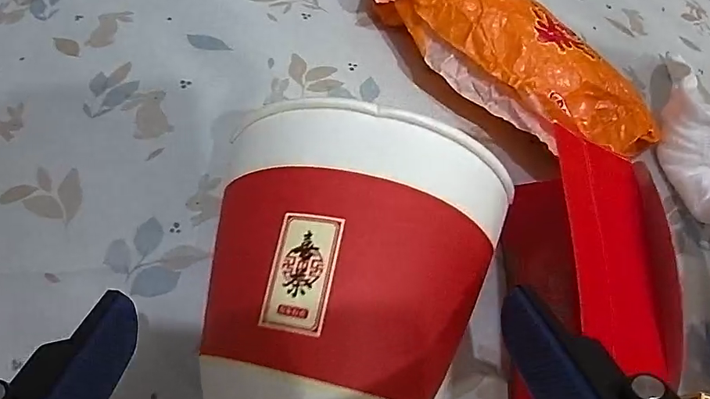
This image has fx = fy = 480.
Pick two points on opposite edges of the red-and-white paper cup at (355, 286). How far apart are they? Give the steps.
Physical span: about 6.8 cm
Edge pixels: (213, 256), (471, 312)
Span in pixels = sqrt((471 - 213)^2 + (312 - 256)^2) = 264 px
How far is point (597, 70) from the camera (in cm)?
16.7
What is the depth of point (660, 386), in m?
0.063
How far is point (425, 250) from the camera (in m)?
0.108
